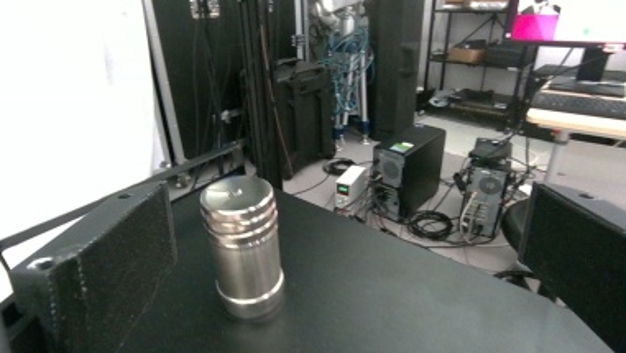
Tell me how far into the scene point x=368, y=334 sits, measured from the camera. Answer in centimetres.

21 cm

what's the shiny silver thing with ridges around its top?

a metal canister

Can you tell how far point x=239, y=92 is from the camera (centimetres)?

206 cm

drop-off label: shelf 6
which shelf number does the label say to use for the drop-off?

the label says shelf 6.

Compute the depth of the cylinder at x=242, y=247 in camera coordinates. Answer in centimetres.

19 cm

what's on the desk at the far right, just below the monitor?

a black keyboard

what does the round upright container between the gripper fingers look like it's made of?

it looks like it's made of shiny metal, probably steel.

